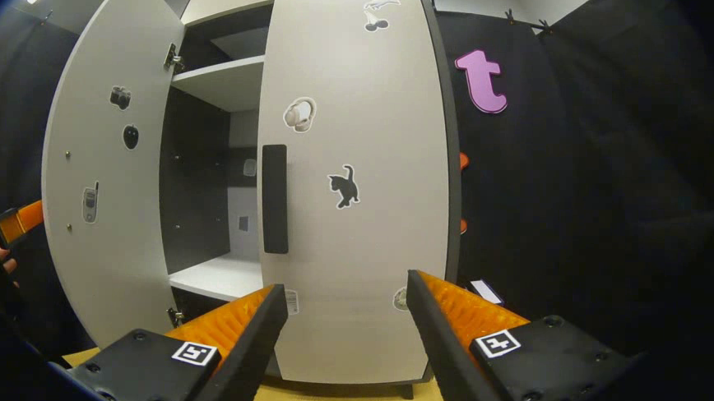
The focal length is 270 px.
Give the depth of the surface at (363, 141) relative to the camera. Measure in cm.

32 centimeters

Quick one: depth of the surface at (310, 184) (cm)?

33 centimeters

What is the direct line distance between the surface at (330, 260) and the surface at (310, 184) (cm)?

11 centimeters

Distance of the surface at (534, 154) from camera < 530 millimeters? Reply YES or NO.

NO

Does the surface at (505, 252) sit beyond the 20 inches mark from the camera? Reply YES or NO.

YES

